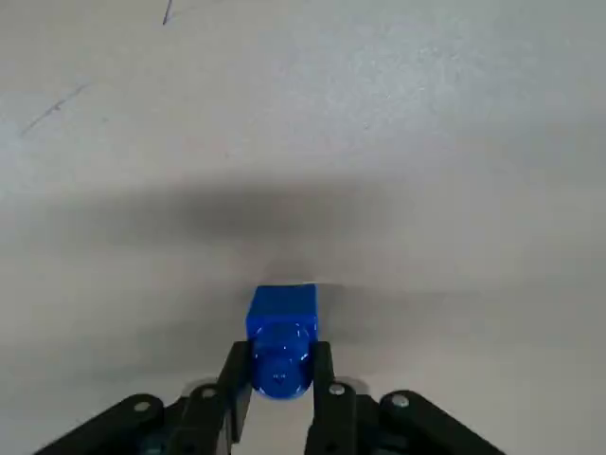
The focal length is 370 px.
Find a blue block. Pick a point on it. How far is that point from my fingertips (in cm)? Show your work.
Where the fingertips would meet: pixel (284, 357), depth ~ 15.6 cm
Blue block: pixel (282, 313), depth ~ 15.6 cm
Ahead = object depth - fingertip depth = 15.6 - 15.6 = 0.0 cm
Right of the fingertips ~ -0.1 cm
Down from the fingertips ~ -1.9 cm
Total distance = sqrt(ahead**2 + right**2 + down**2) = sqrt(0.0**2 + (-0.1)**2 + (-1.9)**2) = 1.9 cm
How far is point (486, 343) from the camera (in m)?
0.190
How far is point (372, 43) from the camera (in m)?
0.160
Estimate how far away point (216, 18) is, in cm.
16.0
